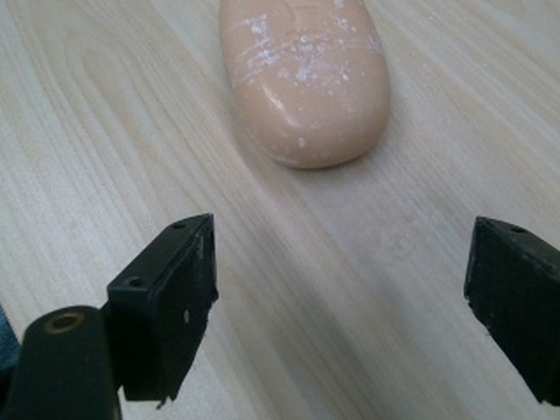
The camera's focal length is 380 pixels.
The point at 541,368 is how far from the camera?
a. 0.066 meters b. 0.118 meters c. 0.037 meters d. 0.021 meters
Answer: a.
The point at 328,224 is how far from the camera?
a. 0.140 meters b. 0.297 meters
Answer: a.
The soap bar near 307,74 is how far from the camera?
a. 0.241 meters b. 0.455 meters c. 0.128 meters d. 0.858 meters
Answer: c.
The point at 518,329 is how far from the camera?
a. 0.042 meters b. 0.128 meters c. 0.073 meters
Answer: c.
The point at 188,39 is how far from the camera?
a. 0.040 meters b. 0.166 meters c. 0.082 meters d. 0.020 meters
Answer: b.
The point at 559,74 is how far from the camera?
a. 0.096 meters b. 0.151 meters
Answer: b.
